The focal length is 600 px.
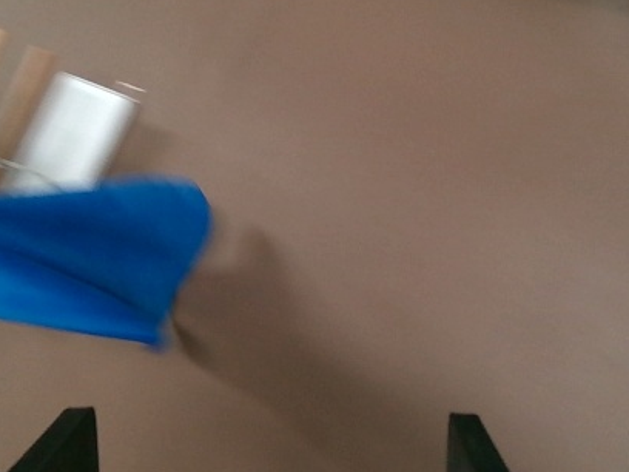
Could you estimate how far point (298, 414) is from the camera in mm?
525

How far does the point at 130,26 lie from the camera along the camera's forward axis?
69.4 cm

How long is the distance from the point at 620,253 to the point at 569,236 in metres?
0.04

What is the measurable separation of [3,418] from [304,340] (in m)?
0.35

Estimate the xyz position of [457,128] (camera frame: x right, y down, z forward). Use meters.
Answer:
(0.127, -0.096, 0.527)

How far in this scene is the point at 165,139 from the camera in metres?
0.64

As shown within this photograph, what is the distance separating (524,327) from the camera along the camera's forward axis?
47.4cm

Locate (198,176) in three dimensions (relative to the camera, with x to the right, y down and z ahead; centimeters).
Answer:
(-12.0, -6.2, 61.4)

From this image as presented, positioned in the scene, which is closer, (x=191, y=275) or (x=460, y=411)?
(x=460, y=411)

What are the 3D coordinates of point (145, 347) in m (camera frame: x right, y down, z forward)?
(-0.166, 0.109, 0.592)

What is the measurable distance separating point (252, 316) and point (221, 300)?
0.04 m

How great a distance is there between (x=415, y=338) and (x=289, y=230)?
154 millimetres

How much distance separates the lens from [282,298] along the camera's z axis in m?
0.55

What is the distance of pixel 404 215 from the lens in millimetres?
528

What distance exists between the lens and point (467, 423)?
142 millimetres

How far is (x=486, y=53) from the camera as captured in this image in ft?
1.75

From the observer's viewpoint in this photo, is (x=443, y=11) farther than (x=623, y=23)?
Yes

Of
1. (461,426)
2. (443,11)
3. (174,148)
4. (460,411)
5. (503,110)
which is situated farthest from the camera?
(174,148)

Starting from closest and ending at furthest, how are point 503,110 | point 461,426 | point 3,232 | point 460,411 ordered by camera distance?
1. point 461,426
2. point 3,232
3. point 460,411
4. point 503,110

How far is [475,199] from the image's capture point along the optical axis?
509mm

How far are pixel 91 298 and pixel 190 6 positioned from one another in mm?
427

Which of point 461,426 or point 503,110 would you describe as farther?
point 503,110

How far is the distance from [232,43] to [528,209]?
1.163 feet
